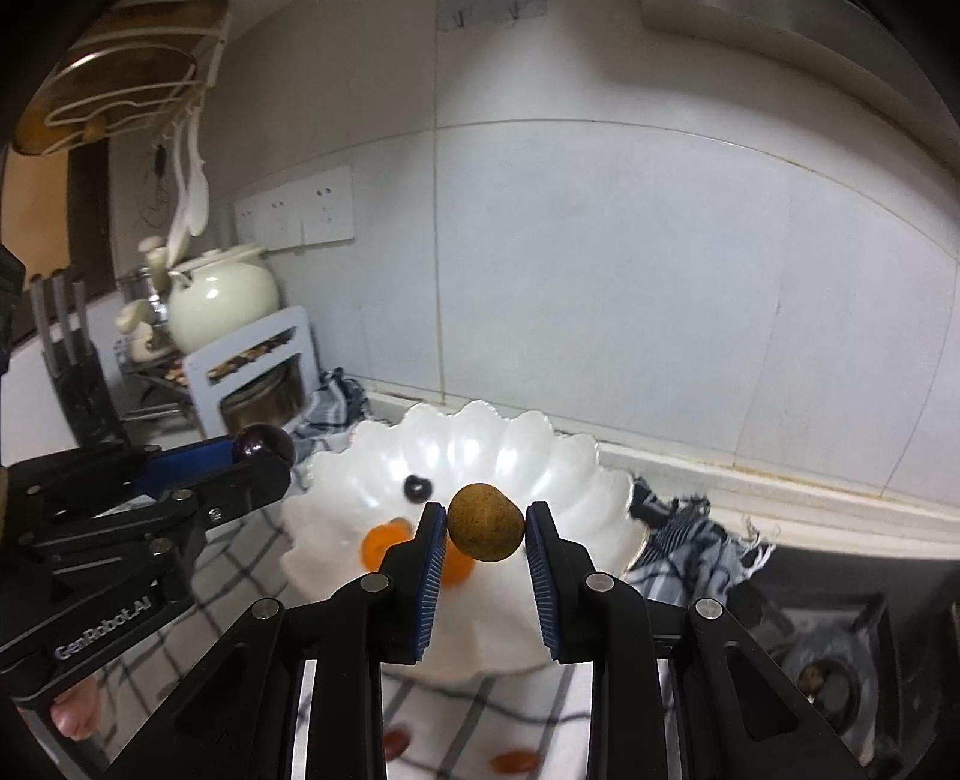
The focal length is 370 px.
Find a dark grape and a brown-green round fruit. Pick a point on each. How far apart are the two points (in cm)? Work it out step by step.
Dark grape: at (416, 488), depth: about 34.4 cm
Brown-green round fruit: at (486, 522), depth: about 11.5 cm
Difference across the image: about 7.6 cm
Depth difference = 34.4 - 11.5 = 22.9 cm
Total distance = sqrt(difference across the image^2 + depth difference^2) = sqrt(7.6^2 + 22.9^2) = 24.1 cm
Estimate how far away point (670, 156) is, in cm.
22.2
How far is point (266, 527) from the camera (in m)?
0.315
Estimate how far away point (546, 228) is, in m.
0.299
